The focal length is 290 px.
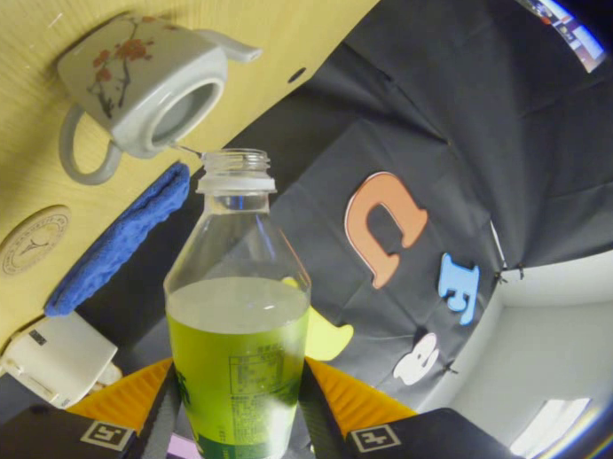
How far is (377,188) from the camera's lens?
0.863 meters

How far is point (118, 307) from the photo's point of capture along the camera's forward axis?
1.675 ft

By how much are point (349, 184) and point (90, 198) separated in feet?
2.213

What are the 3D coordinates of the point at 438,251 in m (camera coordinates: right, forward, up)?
(0.515, 1.007, -0.088)

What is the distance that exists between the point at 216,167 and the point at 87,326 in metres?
0.585

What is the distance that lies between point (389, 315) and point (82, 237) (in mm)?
890

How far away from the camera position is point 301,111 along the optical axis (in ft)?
2.471

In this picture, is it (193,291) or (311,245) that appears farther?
(311,245)

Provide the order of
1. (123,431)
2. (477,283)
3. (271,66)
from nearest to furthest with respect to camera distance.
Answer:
(123,431) < (271,66) < (477,283)

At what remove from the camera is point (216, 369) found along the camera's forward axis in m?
0.090

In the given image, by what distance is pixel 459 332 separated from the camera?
111.5 cm

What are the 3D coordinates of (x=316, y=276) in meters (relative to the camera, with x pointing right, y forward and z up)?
(0.029, 0.755, -0.143)

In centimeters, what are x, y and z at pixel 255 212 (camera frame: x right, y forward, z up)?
(-1.9, 10.6, 0.7)

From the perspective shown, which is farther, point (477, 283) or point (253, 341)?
point (477, 283)

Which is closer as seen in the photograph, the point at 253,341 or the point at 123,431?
the point at 123,431

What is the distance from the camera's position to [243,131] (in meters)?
0.672

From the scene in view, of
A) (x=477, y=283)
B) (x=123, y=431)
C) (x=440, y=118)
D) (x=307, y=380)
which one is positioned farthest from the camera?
(x=477, y=283)

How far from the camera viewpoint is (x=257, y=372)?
9.2cm

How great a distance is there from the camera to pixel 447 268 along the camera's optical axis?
1040 millimetres

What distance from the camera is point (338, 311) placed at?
79.0 centimetres

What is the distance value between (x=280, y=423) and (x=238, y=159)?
13.4 cm

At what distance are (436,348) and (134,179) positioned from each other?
1.252m

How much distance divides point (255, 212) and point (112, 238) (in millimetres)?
417
